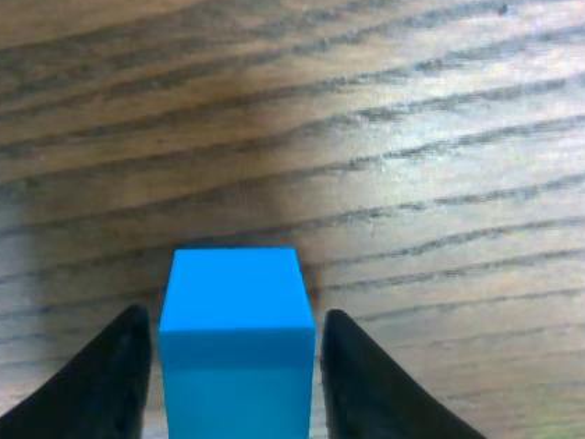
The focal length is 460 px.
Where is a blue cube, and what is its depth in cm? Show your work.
Position in the image: (237, 333)
Endpoints: (159, 343), (314, 343)
Span in pixels = 314 - 159 = 155 px
Actual span ≈ 2.5 cm
Depth = focal length · actual span / span in pixels = 460 · 2.5 / 155 = 7.4 cm
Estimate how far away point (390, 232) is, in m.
0.095
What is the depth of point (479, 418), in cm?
11.4
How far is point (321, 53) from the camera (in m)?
0.081
